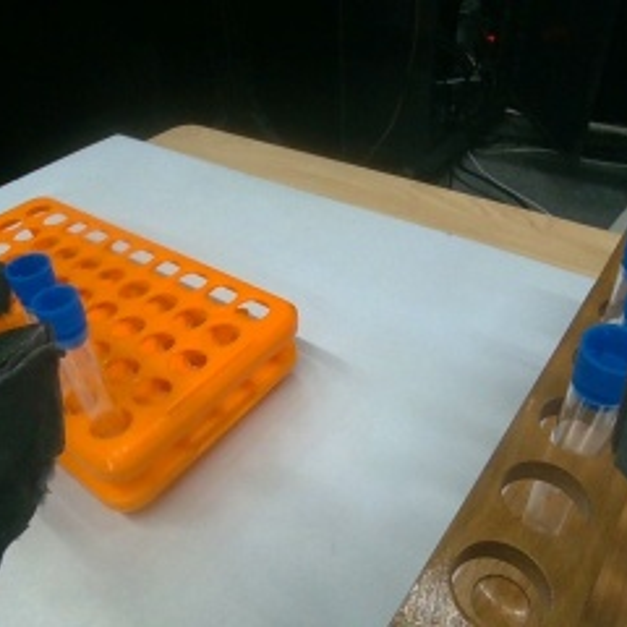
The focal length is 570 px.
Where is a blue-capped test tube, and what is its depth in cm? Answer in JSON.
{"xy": [58, 306], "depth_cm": 19.3}
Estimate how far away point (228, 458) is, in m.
0.276
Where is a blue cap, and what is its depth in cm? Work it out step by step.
Pixel: (604, 359)
Opposite edges: (592, 404), (612, 325)
Apparent size = √((612 − 592)² + (404 − 325)²) = 81 px
Actual size ≈ 2.1 cm
Distance from the camera = focal length × actual size ÷ apparent size = 570 × 2.1 ÷ 81 = 14.8 cm
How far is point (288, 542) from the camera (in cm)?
24.0
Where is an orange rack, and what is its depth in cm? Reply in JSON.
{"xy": [192, 333], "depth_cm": 27.7}
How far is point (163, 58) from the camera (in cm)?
150.0
